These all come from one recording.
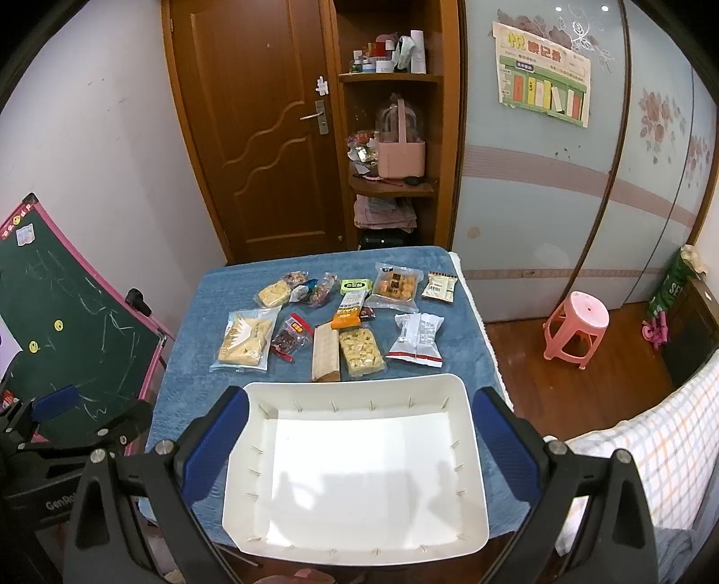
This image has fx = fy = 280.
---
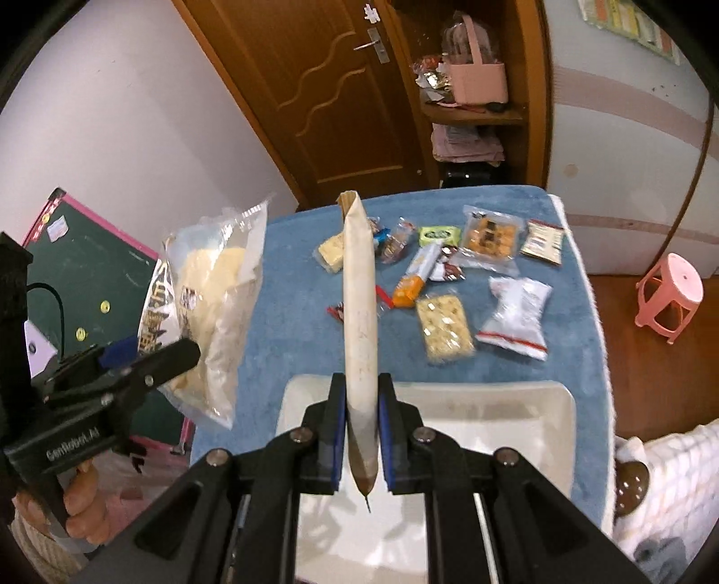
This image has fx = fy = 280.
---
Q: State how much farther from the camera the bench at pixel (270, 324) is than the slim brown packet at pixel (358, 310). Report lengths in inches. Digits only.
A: 14.8
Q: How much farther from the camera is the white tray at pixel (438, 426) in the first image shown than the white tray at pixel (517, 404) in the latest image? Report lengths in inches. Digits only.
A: 4.8
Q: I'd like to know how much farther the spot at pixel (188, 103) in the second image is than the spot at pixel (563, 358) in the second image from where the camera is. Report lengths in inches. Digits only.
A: 19.3
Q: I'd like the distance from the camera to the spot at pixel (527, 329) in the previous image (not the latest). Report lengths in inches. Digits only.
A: 51.2
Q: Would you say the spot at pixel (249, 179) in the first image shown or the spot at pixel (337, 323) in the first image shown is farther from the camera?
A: spot at pixel (249, 179) in the first image shown
